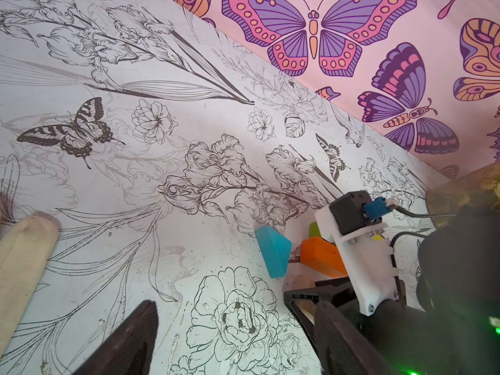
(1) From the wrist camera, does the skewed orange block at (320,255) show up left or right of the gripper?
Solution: It's right for the skewed orange block at (320,255).
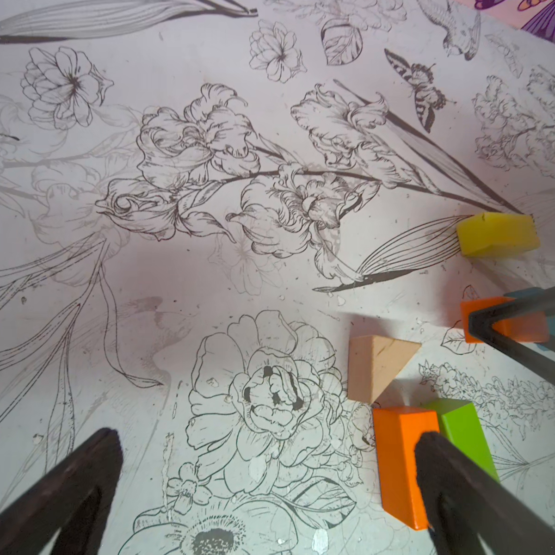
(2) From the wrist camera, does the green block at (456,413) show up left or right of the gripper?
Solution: It's right for the green block at (456,413).
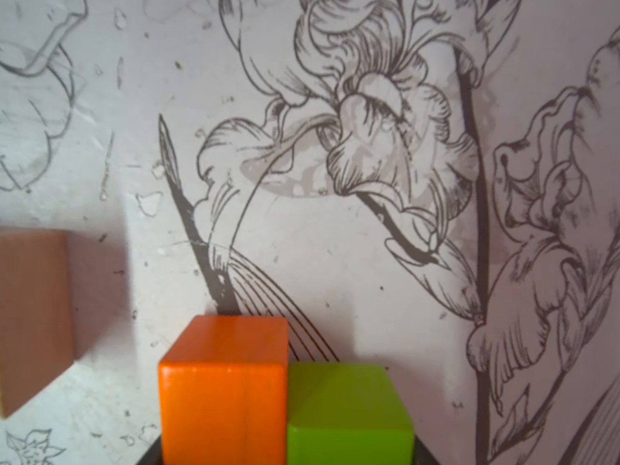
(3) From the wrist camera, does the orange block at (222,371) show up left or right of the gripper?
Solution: It's left for the orange block at (222,371).
